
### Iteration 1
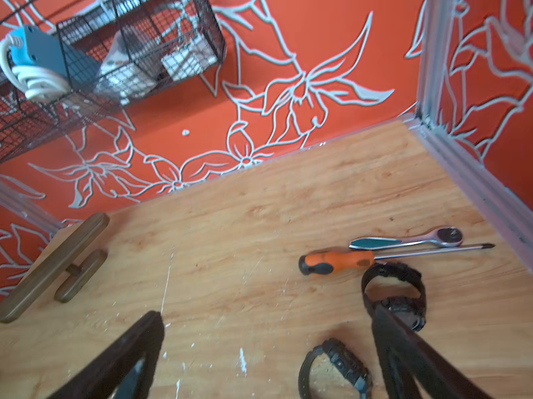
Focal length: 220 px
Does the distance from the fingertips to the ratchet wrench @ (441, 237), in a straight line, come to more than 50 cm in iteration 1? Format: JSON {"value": false}

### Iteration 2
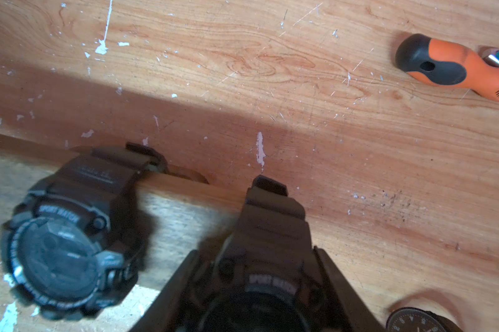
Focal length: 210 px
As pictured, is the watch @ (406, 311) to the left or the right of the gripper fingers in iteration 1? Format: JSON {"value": "right"}
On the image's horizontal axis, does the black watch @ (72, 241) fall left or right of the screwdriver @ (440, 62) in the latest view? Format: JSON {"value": "left"}
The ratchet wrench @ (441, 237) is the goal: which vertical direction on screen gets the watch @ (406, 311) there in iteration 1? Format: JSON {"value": "up"}
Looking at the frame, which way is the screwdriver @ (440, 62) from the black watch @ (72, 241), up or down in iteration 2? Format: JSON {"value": "up"}
